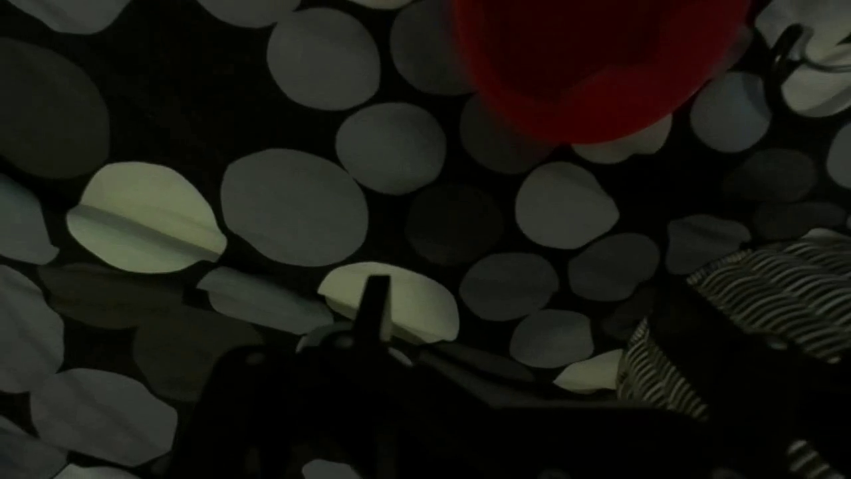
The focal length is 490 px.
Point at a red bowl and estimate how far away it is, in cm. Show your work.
Location: (586, 67)
Edges: (469, 71), (711, 71)
Size in pixels = 711 - 469 = 242 px
Real size ~ 11.0 cm
Distance from the camera = focal length * real size / size in pixels = 490 * 11.0 / 242 = 22.3 cm
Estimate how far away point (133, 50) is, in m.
0.251
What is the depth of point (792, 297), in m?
0.234
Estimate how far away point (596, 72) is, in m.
0.239
